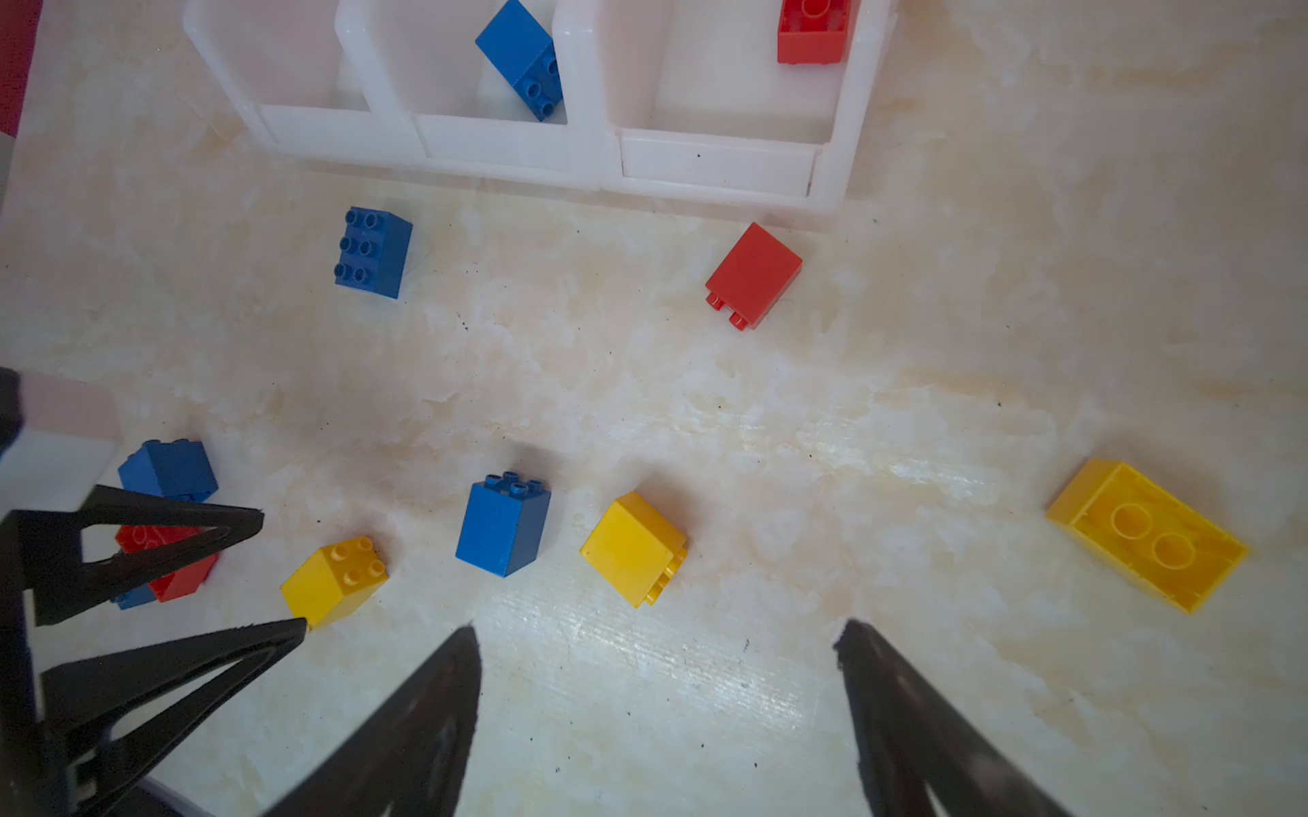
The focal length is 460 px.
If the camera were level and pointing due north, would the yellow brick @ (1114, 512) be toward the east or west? east
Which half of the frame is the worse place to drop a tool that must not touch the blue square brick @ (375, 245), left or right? left
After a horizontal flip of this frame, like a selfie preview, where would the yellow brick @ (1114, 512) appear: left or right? left
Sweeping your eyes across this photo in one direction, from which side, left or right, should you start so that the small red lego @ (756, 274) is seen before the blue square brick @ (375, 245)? right
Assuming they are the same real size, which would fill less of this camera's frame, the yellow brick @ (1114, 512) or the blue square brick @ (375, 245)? the blue square brick
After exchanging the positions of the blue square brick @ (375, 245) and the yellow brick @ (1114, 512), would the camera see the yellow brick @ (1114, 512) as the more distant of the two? yes
